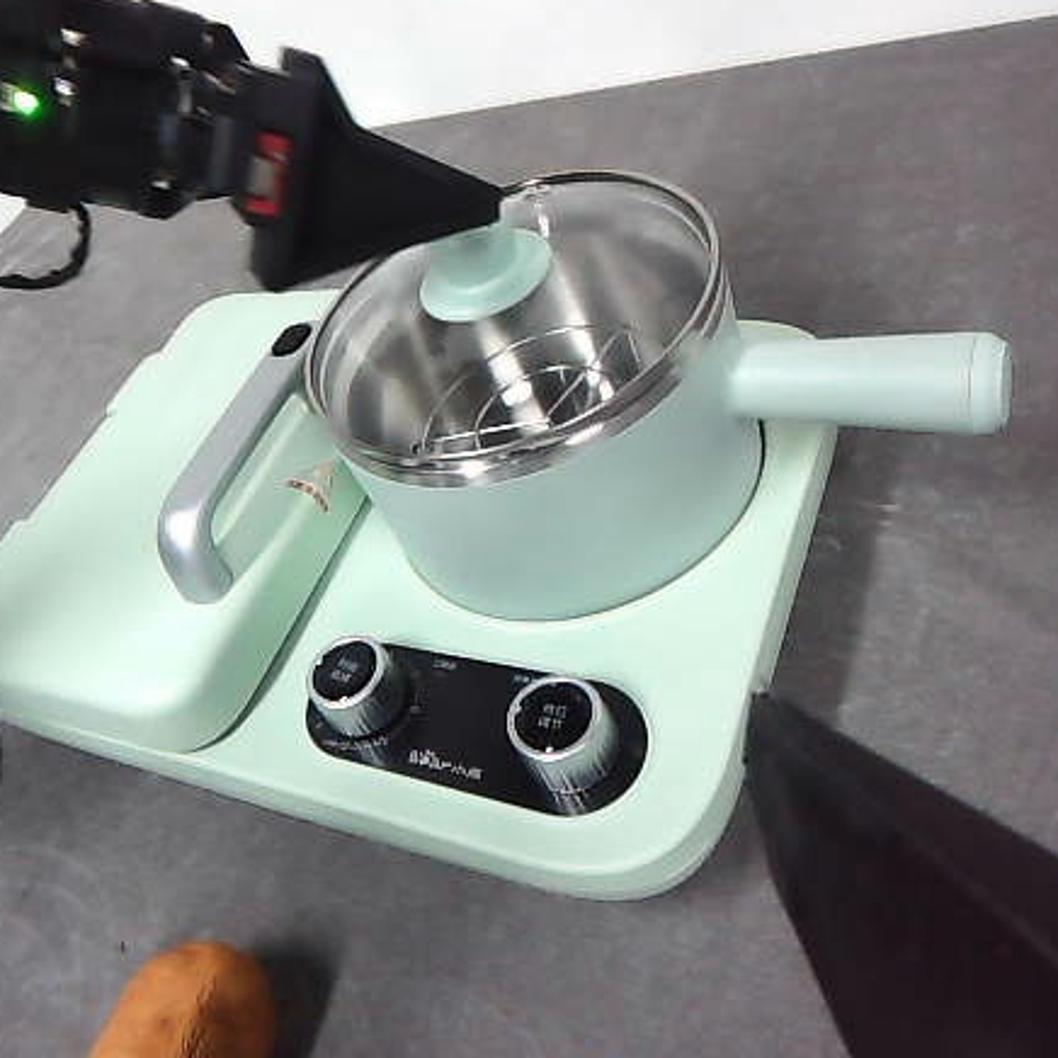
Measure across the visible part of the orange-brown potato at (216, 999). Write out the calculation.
Actual size: about 5.3 cm
Edges: (120, 999), (272, 999)
Size in the image = 272 - 120 = 152 px
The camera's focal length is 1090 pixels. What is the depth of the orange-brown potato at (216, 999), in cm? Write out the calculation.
Depth = focal length * actual size / size in the image = 1090 * 5.3 / 152 = 38.0 cm
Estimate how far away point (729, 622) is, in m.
0.379
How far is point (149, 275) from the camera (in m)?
0.872
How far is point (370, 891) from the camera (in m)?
0.426
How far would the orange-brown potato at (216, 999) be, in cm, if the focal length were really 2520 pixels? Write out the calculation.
Depth = focal length * actual size / size in the image = 2520 * 5.3 / 152 = 87.9 cm
